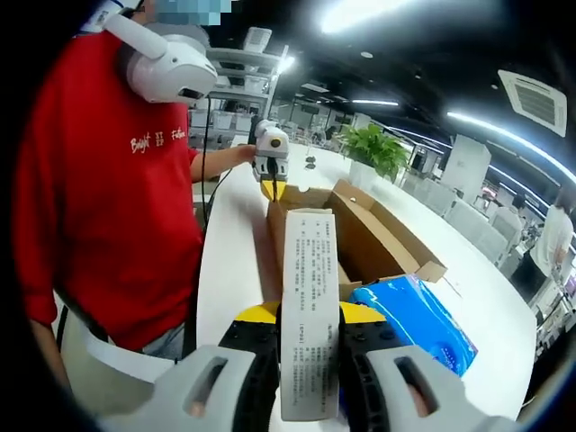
Between the point at 324,331 and the white tabletop at 229,261, what's the distance? [cm] Number only. -> 25.6
depth of the white tabletop at 229,261
[cm] Number only. -> 29.7
Could you estimate how much farther the blue-topped lid at 428,320 is from the camera than the white printed paper sheet at 310,306? [cm] Number only. -> 3.8
The white printed paper sheet at 310,306 is how far from the blue-topped lid at 428,320? [cm] Number only. -> 12.5
Ranking the point at 276,327 and the point at 451,138 by distance from the camera, which comes out farther? -> point at 451,138
Which one's further back, the point at 361,213 or the point at 422,129? -> point at 422,129
Which one is closer to the lens, the point at 397,82 or the point at 153,201, in this image? -> point at 153,201
